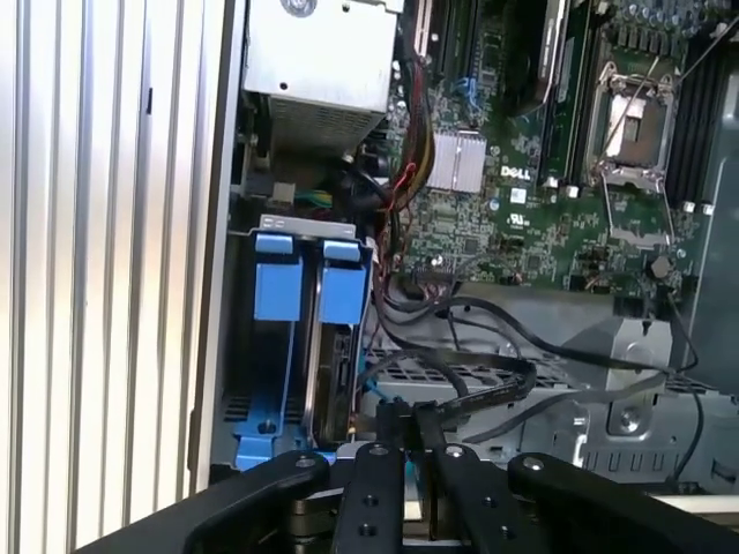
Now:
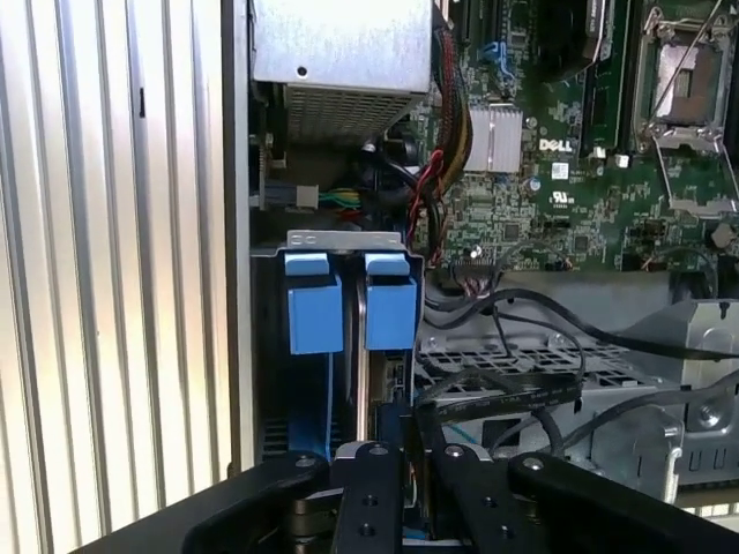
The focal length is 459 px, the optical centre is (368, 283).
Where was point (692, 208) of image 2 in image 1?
[630, 238]
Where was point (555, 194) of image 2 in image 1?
[513, 216]
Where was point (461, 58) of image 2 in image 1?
[436, 88]
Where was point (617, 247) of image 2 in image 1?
[566, 269]
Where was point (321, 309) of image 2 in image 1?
[283, 283]
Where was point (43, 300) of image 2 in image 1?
[39, 268]
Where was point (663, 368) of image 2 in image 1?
[592, 376]
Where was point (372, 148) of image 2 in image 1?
[351, 159]
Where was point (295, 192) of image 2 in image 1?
[273, 186]
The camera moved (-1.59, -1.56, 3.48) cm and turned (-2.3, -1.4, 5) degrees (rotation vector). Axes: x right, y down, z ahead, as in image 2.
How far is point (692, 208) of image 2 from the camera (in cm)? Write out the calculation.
Match in image 1: (630, 238)
Lens distortion: small
Corrected for the turn = (630, 238) rotated by (2.3, 1.4, -5) degrees = (641, 195)
Parallax in x = 641 - 692 = -51 px
Pixels from centre = 641 - 368 = 273 px
Depth = (focal length × move right - pixels from centre × move ahead) / parallax = (459 × (-1.59) - 273 × 3.48) / (-51) = (-729.81 - 950.04) / (-51) = -1679.85 / (-51) = 32.9 cm
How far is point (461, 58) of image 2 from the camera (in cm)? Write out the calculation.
Match in image 1: (436, 88)
Lens distortion: small
Corrected for the turn = (436, 88) rotated by (2.3, 1.4, -5) degrees = (430, 59)
Parallax in x = 430 - 461 = -31 px
Pixels from centre = 430 - 368 = 62 px
Depth = (focal length × move right - pixels from centre × move ahead) / parallax = (459 × (-1.59) - 62 × 3.48) / (-31) = (-729.81 - 215.76) / (-31) = -945.57 / (-31) = 30.5 cm
